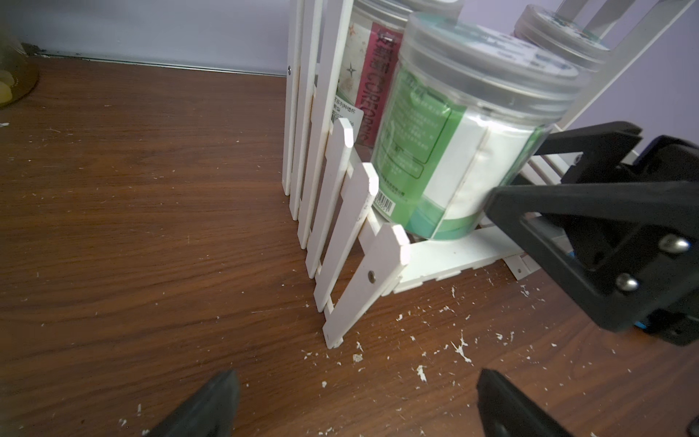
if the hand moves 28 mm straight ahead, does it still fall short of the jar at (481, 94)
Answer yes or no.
Yes.
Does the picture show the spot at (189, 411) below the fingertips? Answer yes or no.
Yes.
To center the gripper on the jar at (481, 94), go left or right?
Right.
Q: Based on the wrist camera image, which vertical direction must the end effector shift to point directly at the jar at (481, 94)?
Up.
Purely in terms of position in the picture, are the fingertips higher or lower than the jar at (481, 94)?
Lower.
